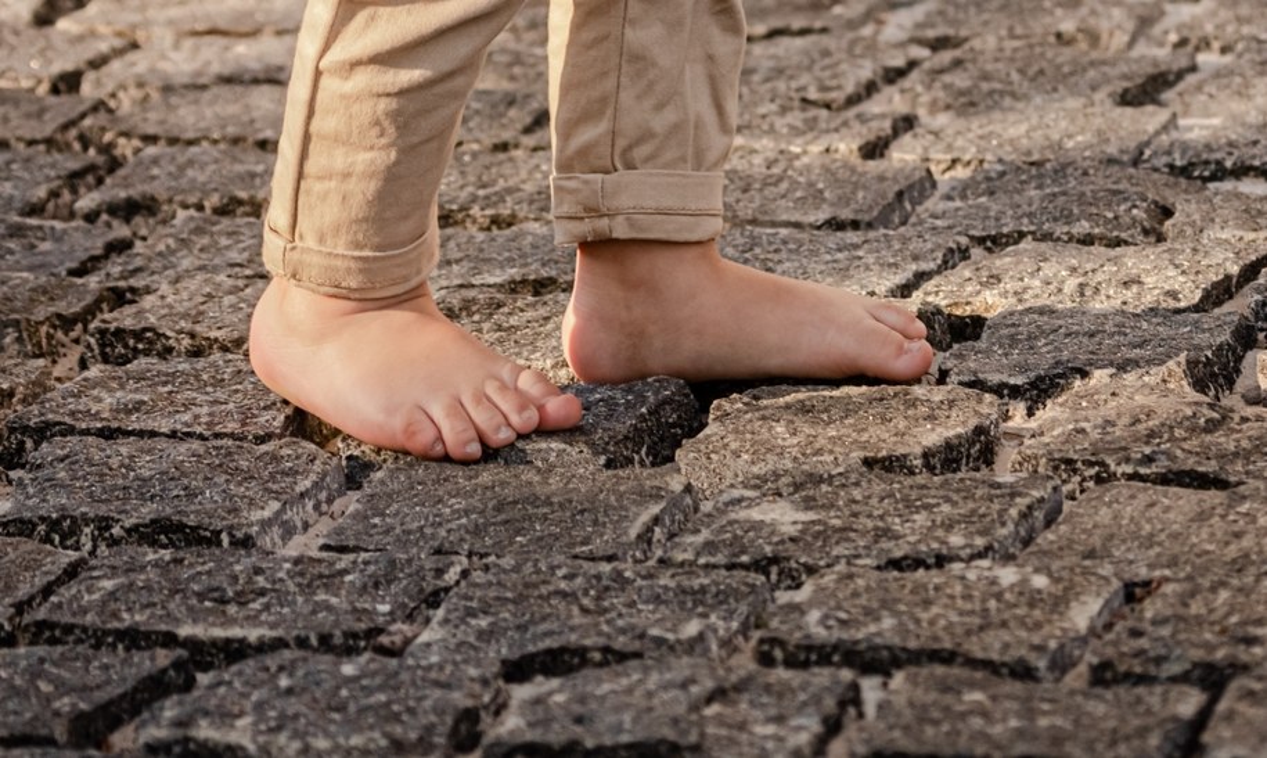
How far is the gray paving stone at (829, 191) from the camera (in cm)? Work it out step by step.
Edge pixels: (725, 183), (930, 196)
True size ≈ 32.2 cm
Apparent size = √((930 - 725)² + (196 - 183)²) = 205 px
Focal length ≈ 2030 px
Depth = focal length · true size / apparent size = 2030 · 32.2 / 205 = 318.9 cm
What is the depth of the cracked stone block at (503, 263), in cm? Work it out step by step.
Edge pixels: (440, 257), (573, 259)
True size ≈ 19.4 cm
Apparent size = √((573 - 440)² + (259 - 257)²) = 133 px
Depth = focal length · true size / apparent size = 2030 · 19.4 / 133 = 296.1 cm
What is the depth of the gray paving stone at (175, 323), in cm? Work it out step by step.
Edge pixels: (87, 327), (252, 312)
True size ≈ 22.2 cm
Apparent size = √((252 - 87)² + (327 - 312)²) = 166 px
Depth = focal length · true size / apparent size = 2030 · 22.2 / 166 = 271.5 cm
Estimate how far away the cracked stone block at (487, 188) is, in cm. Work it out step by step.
Edge pixels: (440, 188), (548, 188)
True size ≈ 17.6 cm
Apparent size = 548 - 440 = 108 px
Depth = focal length · true size / apparent size = 2030 · 17.6 / 108 = 330.8 cm
